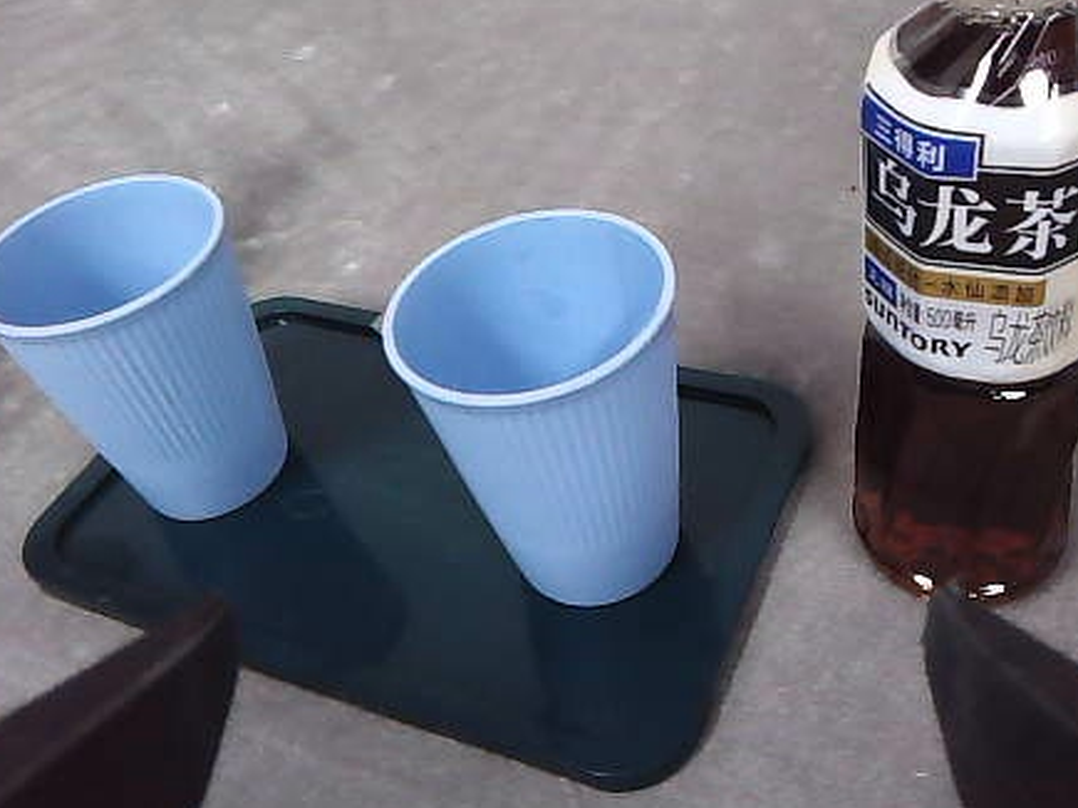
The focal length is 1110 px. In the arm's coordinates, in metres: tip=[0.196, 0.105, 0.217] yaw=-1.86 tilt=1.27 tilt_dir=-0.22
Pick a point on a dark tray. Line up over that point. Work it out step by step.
Dark tray: pixel (375, 593)
Spot straight below the gripper: below the image
Offset right in the image: about -0.110 m
Offset up in the image: about 0.166 m
Image right, in the arm's axes = (cos(yaw), sin(yaw)) = (cos(-1.86), sin(-1.86)) = (-0.285, -0.958)
Image up, in the arm's axes = (-sin(yaw), cos(yaw)) = (0.958, -0.285)
Move = offset right * image right + offset up * image up = -0.110 * (-0.285, -0.958) + 0.166 * (0.958, -0.285) = (0.190, 0.058) m
Goal = tip + move = (0.196, 0.105) + (0.190, 0.058) = (0.386, 0.163) m
Distance to move = sqrt(0.190^2 + 0.058^2) = 0.199 m
Lined up already (within 0.02 m)? 0.199 >= 0.02, so no
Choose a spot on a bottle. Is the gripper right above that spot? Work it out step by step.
Bottle: pixel (1009, 92)
Spot straight below the gripper: below the image
Offset right in the image: about 0.083 m
Offset up in the image: about 0.126 m
Image right, in the arm's axes = (cos(yaw), sin(yaw)) = (cos(-1.86), sin(-1.86)) = (-0.285, -0.958)
Image up, in the arm's axes = (-sin(yaw), cos(yaw)) = (0.958, -0.285)
Move = offset right * image right + offset up * image up = 0.083 * (-0.285, -0.958) + 0.126 * (0.958, -0.285) = (0.097, -0.115) m
Goal = tip + move = (0.196, 0.105) + (0.097, -0.115) = (0.293, -0.010) m
Distance to move = sqrt(0.097^2 + (-0.115)^2) = 0.150 m
Lined up (within 0.02 m)? 0.150 >= 0.02, so no
